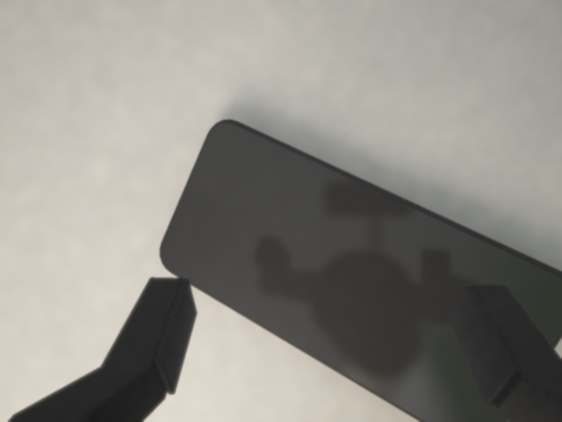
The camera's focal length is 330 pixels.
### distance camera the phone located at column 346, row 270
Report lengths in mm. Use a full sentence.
In camera coordinates, the phone located at column 346, row 270 has a depth of 132 mm.

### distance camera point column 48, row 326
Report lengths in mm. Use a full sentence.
In camera coordinates, point column 48, row 326 has a depth of 179 mm.

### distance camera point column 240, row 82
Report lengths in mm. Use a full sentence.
In camera coordinates, point column 240, row 82 has a depth of 149 mm.

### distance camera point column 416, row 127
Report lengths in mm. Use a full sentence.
In camera coordinates, point column 416, row 127 has a depth of 132 mm.

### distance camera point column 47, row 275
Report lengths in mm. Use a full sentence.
In camera coordinates, point column 47, row 275 has a depth of 178 mm.

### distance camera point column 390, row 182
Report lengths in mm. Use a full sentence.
In camera coordinates, point column 390, row 182 has a depth of 135 mm.

